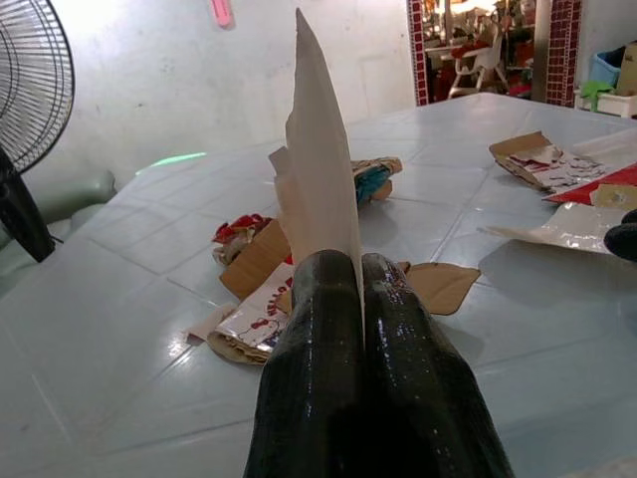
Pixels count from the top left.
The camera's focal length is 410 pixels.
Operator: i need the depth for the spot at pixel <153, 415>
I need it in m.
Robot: 0.21 meters
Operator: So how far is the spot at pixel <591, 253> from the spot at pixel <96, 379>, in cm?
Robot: 33 centimeters
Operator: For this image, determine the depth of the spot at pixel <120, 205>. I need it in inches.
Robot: 24 inches
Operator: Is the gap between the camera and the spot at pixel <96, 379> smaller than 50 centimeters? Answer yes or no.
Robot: Yes
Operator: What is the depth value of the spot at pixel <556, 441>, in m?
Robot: 0.17 meters
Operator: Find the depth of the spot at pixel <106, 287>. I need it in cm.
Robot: 37 centimeters
